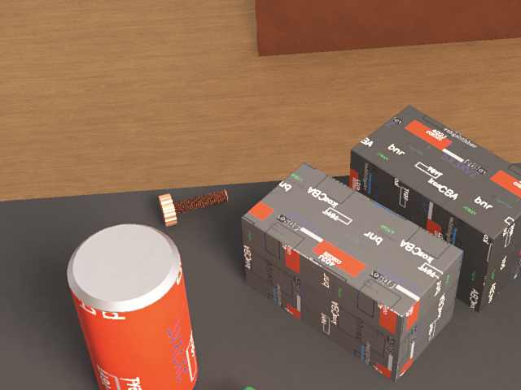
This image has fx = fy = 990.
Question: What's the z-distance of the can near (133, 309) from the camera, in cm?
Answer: 55.2

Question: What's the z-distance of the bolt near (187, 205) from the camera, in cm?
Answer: 74.7

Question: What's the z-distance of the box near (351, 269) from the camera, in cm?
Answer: 62.2

